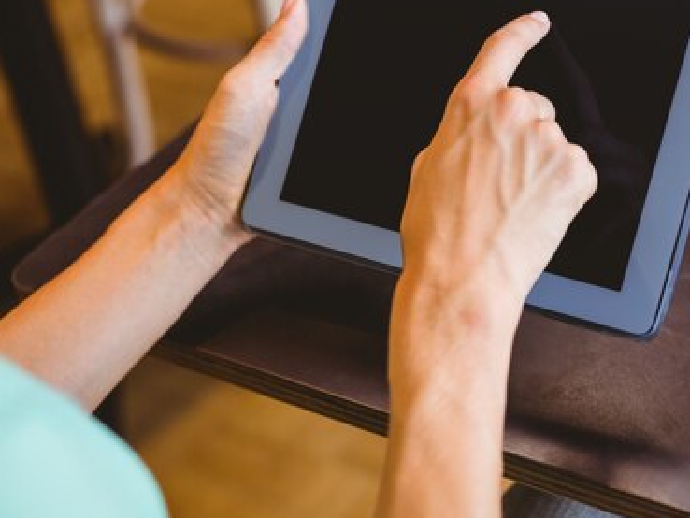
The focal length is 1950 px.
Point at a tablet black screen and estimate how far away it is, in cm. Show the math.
Pixel: (432, 49)
Edge pixels: (316, 75), (675, 83)
Size in pixels = sqrt((675 - 316)**2 + (83 - 75)**2) = 359 px
True size ~ 19.7 cm
Distance = focal length * true size / size in pixels = 1950 * 19.7 / 359 = 107.0 cm
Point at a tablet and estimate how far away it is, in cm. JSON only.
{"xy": [586, 66], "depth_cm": 102.9}
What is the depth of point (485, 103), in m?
0.995
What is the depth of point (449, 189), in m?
0.979
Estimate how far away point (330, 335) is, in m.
1.072
